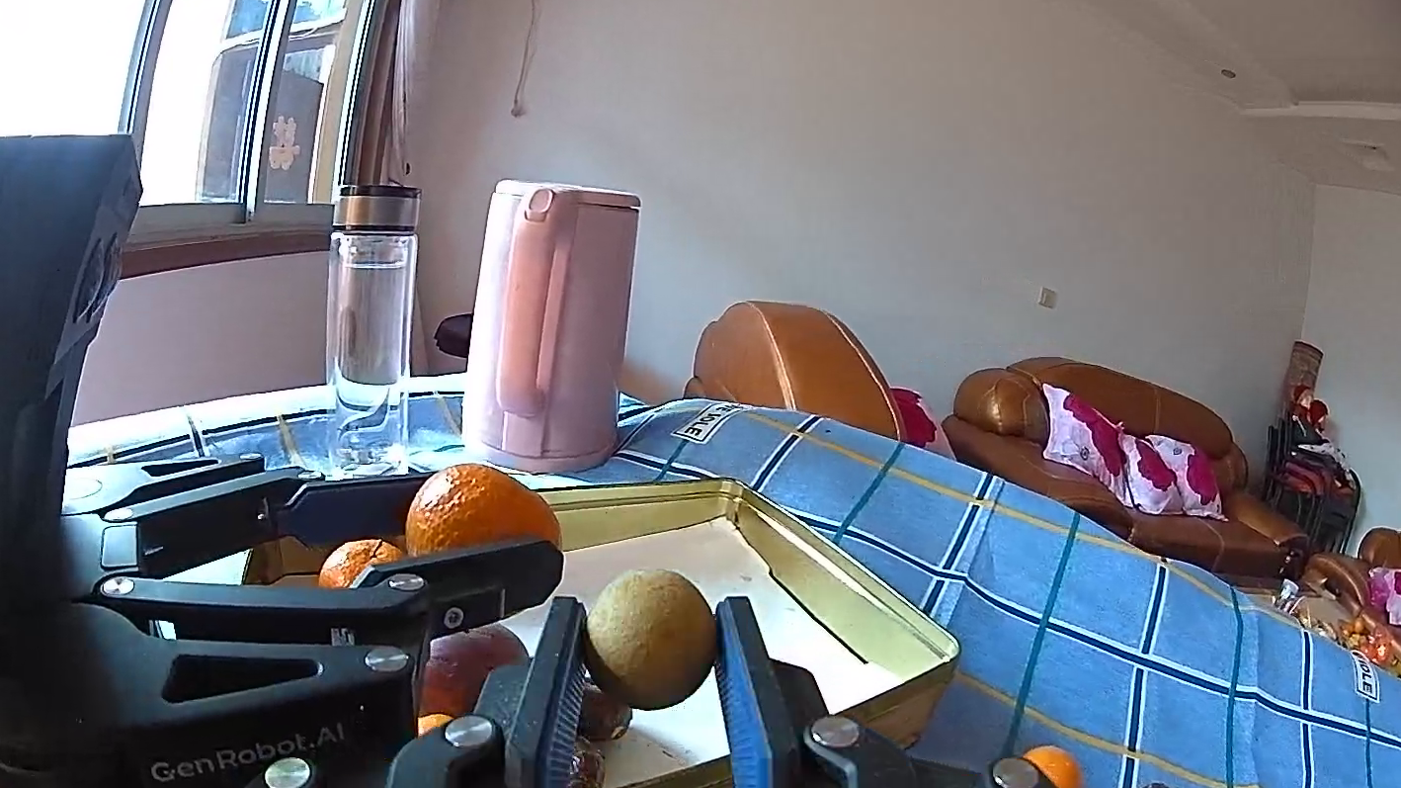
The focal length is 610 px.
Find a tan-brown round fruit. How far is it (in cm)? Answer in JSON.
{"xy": [650, 623], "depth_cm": 10.7}
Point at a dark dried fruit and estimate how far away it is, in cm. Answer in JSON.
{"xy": [601, 730], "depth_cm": 20.6}
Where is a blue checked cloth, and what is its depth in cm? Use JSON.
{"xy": [1128, 658], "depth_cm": 27.1}
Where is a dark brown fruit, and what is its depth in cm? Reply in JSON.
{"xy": [464, 658], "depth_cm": 16.8}
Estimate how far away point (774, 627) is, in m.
0.311
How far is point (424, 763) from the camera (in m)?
0.069
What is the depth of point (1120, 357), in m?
2.384
